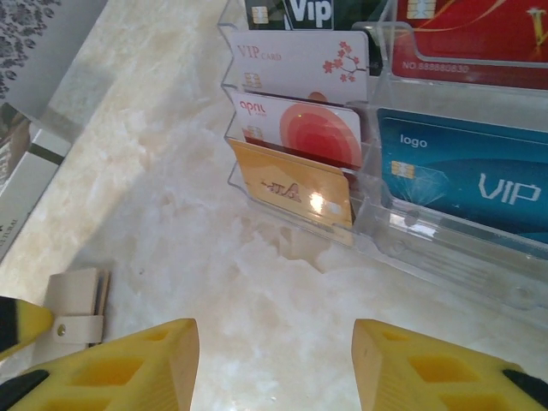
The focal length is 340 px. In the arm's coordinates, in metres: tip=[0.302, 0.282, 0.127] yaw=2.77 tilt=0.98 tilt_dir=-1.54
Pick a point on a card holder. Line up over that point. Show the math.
Card holder: at (76, 303)
Where the gripper would land: (378, 346)
Gap right in the image ≈ -0.255 m
Gap up in the image ≈ 0.039 m
Image right, in the arm's axes = (cos(yaw), sin(yaw)) = (cos(2.77), sin(2.77)) = (-0.932, 0.363)
Image up, in the arm's axes = (-sin(yaw), cos(yaw)) = (-0.363, -0.932)
Move = gap right × image right + gap up × image up = -0.255 × (-0.932, 0.363) + 0.039 × (-0.363, -0.932) = (0.224, -0.129) m
Target = tip + move = (0.302, 0.282) + (0.224, -0.129) = (0.526, 0.153) m
Length of the move = √(0.224² + (-0.129)²) = 0.258 m
Lined up before moving (within 0.02 m)? 0.258 ≥ 0.02, so no
